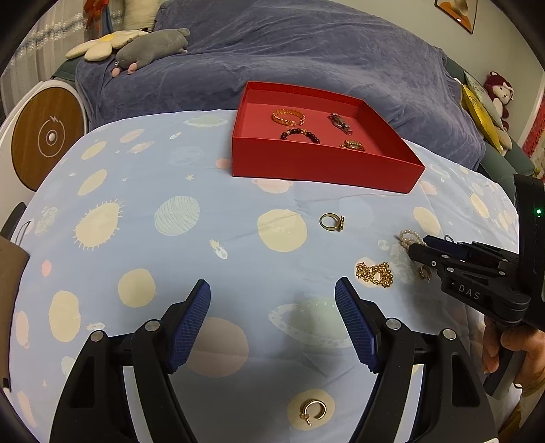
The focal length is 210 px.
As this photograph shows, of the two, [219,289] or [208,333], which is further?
[219,289]

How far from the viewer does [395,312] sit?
0.153 metres

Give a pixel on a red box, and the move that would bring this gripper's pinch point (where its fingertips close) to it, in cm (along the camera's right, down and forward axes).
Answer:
(324, 167), offset (5.5, -10.2, 8.8)

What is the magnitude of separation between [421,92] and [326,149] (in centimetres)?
123.2

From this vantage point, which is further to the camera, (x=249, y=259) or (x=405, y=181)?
(x=405, y=181)

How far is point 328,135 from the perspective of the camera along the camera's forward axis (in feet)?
1.038

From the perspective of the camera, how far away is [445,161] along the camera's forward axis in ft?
1.198

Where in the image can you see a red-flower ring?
(332, 222)

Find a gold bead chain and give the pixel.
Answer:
[375,274]

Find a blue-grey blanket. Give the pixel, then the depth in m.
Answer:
(307, 51), 0.791 m

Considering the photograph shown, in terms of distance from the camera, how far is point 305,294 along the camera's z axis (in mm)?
158

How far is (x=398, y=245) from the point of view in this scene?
7.76 inches

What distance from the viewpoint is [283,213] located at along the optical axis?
20.3 cm

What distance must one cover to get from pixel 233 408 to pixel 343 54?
1319 mm

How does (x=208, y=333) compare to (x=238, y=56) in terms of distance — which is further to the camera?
(x=238, y=56)

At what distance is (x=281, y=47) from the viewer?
78.2cm

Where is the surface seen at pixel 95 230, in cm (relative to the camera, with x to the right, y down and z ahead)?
(-18.8, 0.1, 16.3)

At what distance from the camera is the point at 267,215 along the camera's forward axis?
19.9 centimetres

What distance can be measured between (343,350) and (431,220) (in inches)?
8.54

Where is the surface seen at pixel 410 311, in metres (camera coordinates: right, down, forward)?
(0.126, 0.075, 0.154)

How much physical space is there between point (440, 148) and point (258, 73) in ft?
2.981
